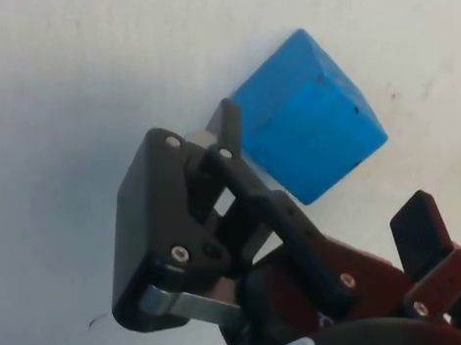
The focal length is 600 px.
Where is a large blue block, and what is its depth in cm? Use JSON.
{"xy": [310, 126], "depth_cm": 26.7}
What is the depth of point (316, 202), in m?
0.35
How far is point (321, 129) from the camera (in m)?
0.27
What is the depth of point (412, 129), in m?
0.33
